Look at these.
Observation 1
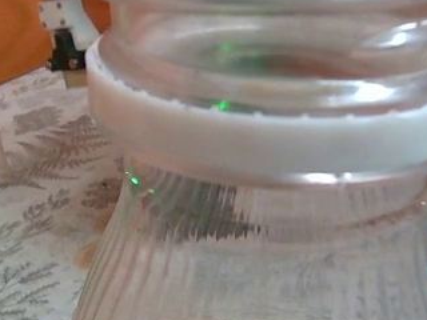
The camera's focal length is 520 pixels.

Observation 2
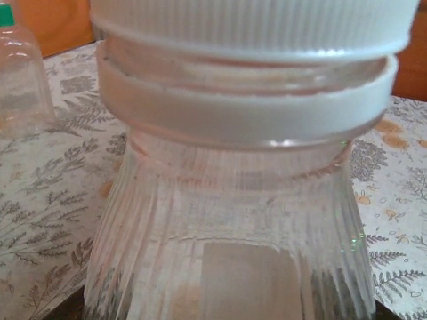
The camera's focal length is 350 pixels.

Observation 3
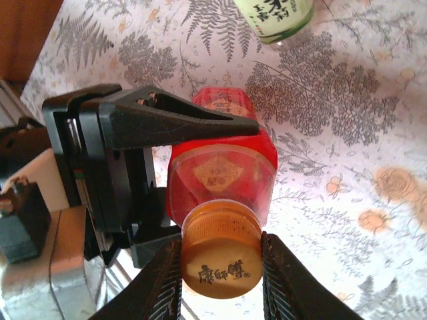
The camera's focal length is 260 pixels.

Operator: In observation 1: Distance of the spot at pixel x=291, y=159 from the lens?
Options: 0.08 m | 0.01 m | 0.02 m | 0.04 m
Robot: 0.08 m
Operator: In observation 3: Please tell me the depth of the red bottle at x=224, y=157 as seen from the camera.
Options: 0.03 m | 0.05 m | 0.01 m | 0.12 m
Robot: 0.12 m
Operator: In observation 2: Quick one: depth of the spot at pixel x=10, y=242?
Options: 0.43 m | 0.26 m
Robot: 0.26 m
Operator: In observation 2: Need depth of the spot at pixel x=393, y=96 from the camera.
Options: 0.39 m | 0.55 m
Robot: 0.55 m
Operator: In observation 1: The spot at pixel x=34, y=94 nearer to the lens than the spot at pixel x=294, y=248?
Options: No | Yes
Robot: No
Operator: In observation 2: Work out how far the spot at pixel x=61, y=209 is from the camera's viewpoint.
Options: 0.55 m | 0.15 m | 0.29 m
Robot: 0.29 m
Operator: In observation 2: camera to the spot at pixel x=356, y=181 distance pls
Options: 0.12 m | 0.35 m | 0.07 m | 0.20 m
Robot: 0.35 m
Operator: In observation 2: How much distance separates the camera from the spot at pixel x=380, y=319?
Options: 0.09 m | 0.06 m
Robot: 0.06 m
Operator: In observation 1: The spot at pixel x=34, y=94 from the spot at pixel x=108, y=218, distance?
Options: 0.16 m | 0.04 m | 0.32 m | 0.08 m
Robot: 0.32 m
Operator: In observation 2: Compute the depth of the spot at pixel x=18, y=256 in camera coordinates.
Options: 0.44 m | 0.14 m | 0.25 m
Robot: 0.25 m
